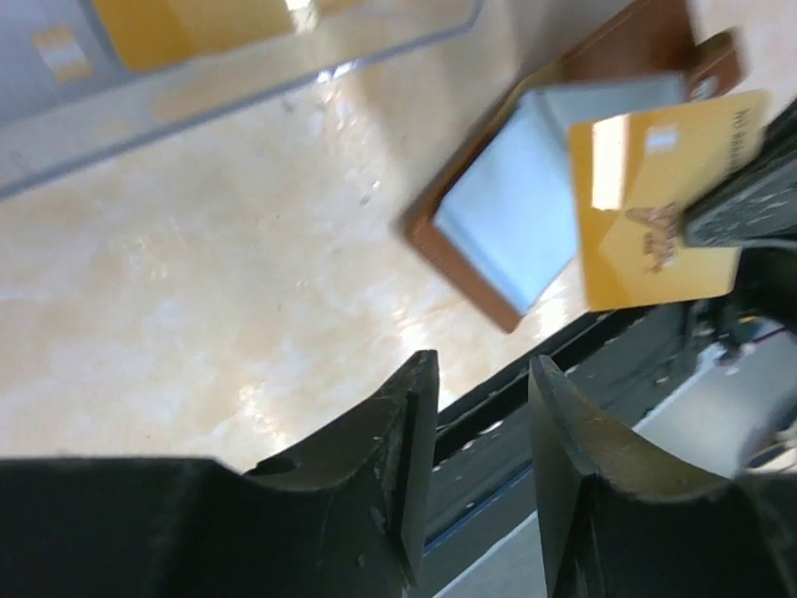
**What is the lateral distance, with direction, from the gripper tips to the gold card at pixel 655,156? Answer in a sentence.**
The arm's lateral step to align the jaws with the gold card at pixel 655,156 is 0.053 m right.

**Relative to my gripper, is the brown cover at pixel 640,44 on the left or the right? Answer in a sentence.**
To bring the tool in line with the brown cover, nudge it right.

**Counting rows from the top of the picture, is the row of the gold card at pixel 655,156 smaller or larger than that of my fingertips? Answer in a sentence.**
The row number is smaller for the gold card at pixel 655,156.

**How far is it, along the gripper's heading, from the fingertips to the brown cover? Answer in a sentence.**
The approach-axis offset between the TCP and the brown cover is 0.148 m.

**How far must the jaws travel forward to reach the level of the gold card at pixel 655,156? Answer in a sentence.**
Counting only the direction the gripper points, the gold card at pixel 655,156 is ahead of the jaw tips by 0.056 m.

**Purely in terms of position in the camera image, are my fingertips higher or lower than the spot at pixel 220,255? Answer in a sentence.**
The fingertips are lower in the camera image.

